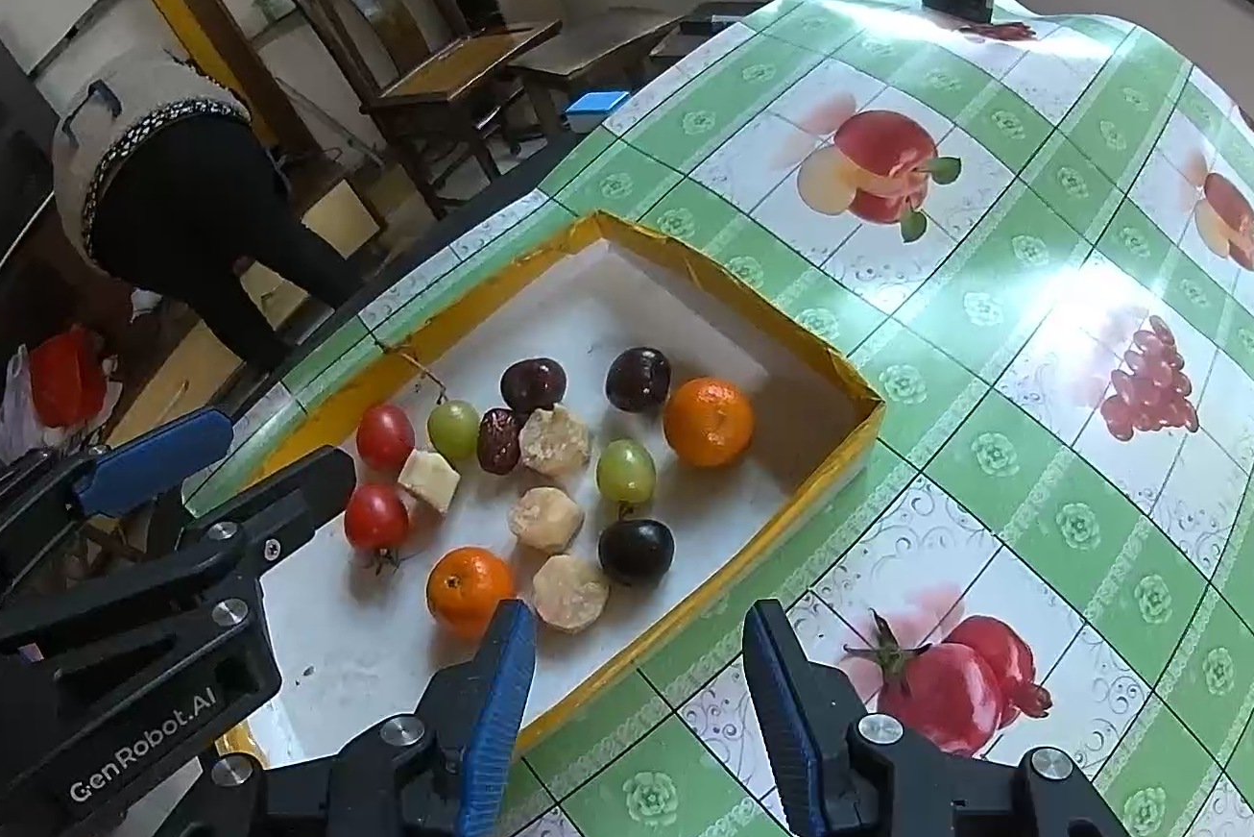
[request] Before I do anything, I need to know how wide the orange at <707, 420> is. (Unit: centimetres) Format: JSON
[reply] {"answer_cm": 3.6}
[request] Of the red tomato at <386, 437> and the orange at <707, 420>, which sits deeper in the scene? Format: JSON
[reply] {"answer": "red tomato"}
